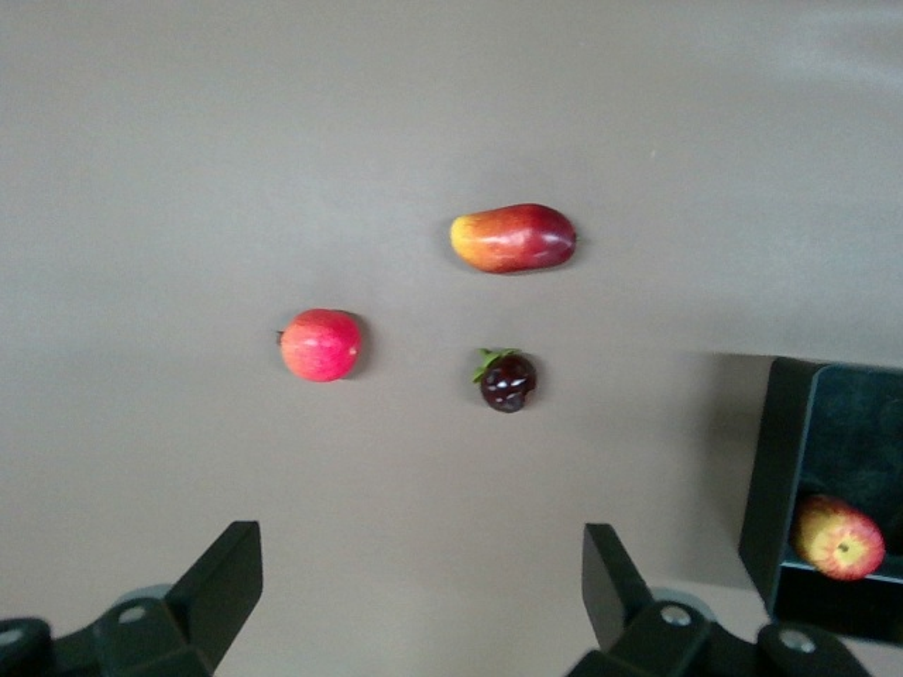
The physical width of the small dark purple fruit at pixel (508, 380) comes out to 5.0 centimetres.
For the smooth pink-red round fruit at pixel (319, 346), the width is 8.2 centimetres.
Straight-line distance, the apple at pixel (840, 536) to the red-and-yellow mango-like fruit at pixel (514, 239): 40.6 centimetres.
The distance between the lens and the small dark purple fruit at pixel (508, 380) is 53.9 centimetres.
